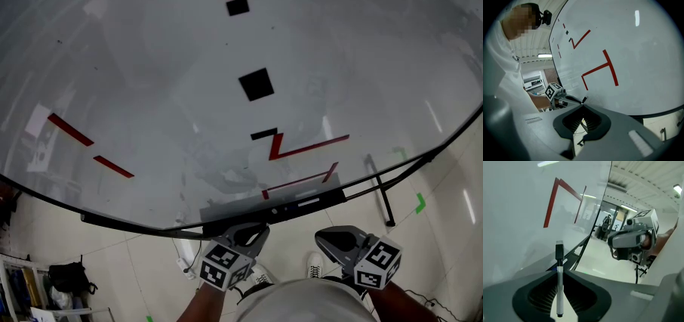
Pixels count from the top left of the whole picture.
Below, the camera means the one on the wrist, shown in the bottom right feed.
deeper of the whiteboard marker at (560, 290) and pixel (542, 198) = The whiteboard marker at (560, 290).
deeper of pixel (499, 218) and pixel (624, 194) = Pixel (624, 194).
estimated depth of pixel (526, 202) = 6.0 cm.
pixel (616, 221) depth = 480.4 cm.
